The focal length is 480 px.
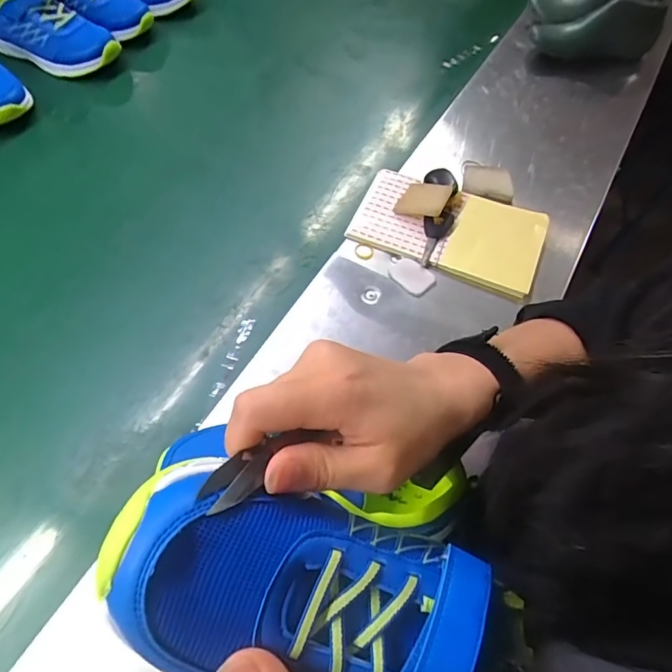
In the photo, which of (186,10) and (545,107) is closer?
(545,107)

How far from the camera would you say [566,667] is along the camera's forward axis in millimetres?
207

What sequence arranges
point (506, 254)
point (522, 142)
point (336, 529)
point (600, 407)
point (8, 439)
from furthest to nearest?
point (522, 142)
point (506, 254)
point (8, 439)
point (600, 407)
point (336, 529)

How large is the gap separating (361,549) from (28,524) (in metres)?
0.350

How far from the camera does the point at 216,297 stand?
53.8 centimetres

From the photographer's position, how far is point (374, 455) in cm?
21.5

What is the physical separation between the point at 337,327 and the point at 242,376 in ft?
0.358

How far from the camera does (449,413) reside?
0.821 ft

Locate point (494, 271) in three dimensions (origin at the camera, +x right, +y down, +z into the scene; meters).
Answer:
(0.185, -0.075, 0.554)

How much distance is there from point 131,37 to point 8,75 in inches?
7.66

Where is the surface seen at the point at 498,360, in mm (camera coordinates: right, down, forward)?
(100, 15, 294)

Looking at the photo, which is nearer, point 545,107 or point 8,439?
point 8,439

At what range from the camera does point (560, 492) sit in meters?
0.227

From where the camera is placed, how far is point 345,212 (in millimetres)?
602

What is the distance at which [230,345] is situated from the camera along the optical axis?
1.646 ft

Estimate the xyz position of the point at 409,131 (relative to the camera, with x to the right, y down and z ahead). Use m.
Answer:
(0.108, -0.299, 0.693)

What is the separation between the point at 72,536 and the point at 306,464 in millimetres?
318

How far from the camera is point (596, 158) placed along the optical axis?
628 millimetres

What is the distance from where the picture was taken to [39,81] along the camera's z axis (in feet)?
2.353

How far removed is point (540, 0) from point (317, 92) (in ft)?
1.240

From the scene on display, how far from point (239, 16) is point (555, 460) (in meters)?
0.932

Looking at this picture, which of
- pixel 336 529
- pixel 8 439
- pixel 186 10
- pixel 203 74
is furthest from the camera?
pixel 186 10
